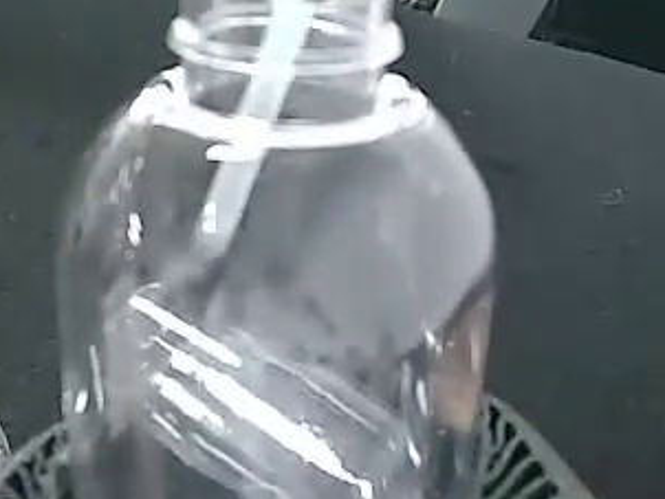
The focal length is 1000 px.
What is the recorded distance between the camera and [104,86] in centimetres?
39.0

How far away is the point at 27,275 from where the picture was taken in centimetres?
30.6

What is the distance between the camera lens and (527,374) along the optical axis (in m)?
0.302

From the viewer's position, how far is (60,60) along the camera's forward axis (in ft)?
1.321

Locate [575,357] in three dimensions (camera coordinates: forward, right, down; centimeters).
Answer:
(31.1, 7.5, 3.3)

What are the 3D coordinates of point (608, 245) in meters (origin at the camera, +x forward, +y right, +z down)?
(0.353, 0.097, -0.002)

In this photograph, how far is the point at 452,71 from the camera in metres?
0.433

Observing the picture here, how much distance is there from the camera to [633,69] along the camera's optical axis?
437 millimetres

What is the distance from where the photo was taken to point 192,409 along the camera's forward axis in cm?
12.4

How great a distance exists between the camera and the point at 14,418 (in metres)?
0.271

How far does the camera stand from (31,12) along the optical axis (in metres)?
0.429

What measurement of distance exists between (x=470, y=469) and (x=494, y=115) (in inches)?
11.48

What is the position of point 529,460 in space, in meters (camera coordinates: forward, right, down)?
(0.136, 0.027, 0.029)
